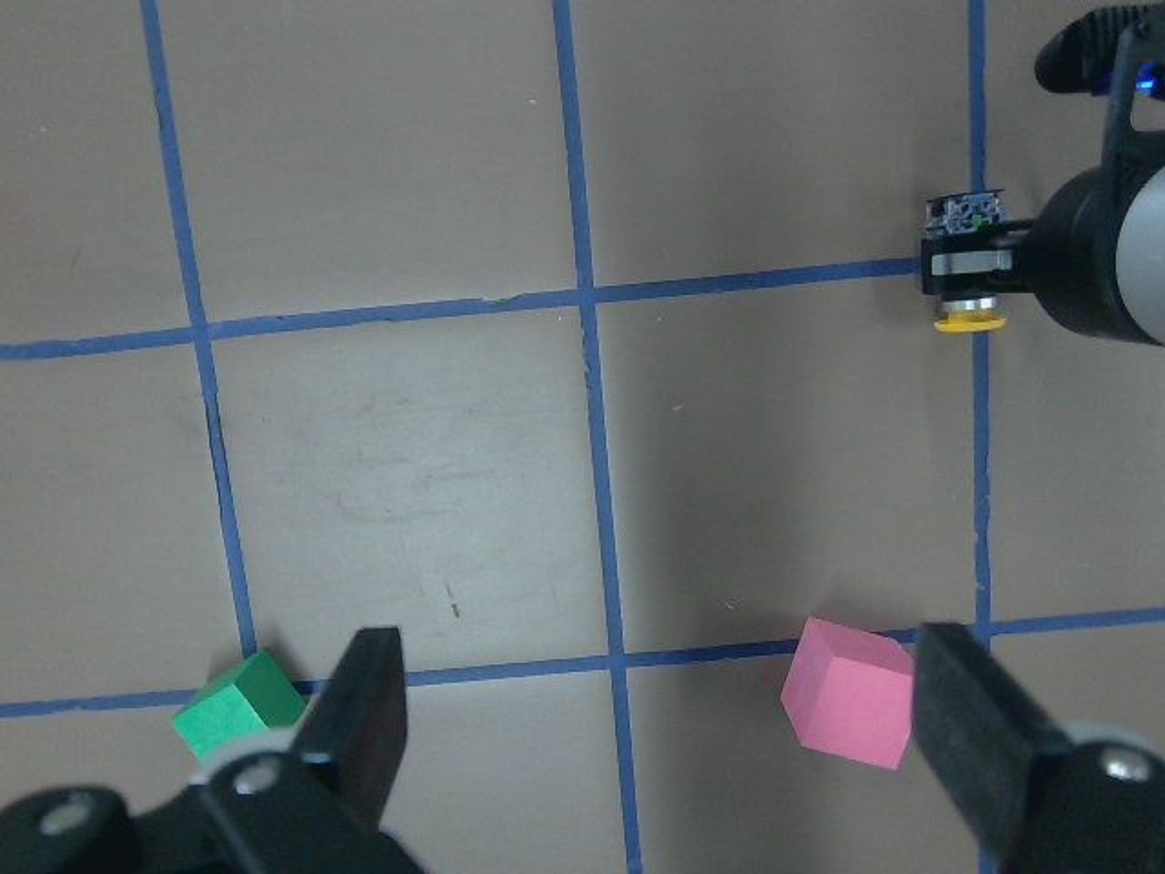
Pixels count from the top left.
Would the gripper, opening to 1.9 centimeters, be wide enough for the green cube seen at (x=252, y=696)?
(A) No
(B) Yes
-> A
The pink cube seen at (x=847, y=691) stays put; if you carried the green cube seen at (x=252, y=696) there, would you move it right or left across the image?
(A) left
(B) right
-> B
